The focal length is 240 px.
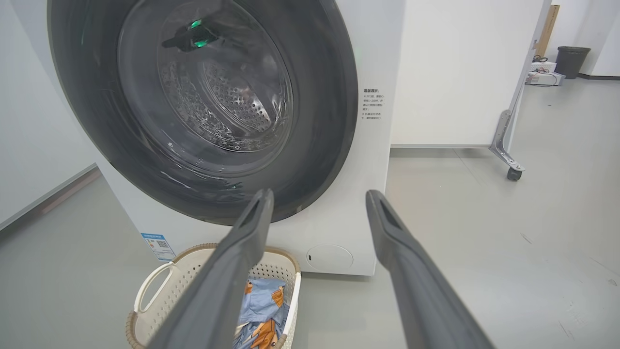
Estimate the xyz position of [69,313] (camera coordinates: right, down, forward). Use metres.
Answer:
(-0.562, 0.331, 0.532)

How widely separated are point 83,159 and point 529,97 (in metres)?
2.623

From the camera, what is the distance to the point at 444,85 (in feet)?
2.814

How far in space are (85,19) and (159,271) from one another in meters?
0.419

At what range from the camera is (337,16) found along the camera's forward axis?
26.4 cm

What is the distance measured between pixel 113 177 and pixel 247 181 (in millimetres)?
283

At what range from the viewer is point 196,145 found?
451 millimetres

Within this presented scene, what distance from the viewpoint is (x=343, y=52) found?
0.278m

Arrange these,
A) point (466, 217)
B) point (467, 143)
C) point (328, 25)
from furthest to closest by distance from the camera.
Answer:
point (467, 143)
point (466, 217)
point (328, 25)

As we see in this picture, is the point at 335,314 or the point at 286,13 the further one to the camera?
the point at 335,314

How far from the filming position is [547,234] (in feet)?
2.123

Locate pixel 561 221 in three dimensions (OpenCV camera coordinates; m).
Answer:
(0.758, 0.147, 0.682)

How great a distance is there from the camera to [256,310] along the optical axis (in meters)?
0.441

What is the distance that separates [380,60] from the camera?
305 mm

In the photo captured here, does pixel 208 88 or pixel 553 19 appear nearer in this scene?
pixel 208 88

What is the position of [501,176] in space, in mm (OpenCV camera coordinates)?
(738, 15, 898)

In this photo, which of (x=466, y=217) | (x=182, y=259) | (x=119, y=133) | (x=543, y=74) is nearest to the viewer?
(x=119, y=133)

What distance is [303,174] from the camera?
0.374 metres

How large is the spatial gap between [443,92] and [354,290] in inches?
29.84

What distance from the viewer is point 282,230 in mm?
492

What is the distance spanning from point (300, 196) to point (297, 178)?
0.101ft

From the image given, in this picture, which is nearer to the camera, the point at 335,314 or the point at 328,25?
the point at 328,25

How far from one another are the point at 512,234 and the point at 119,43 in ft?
3.173
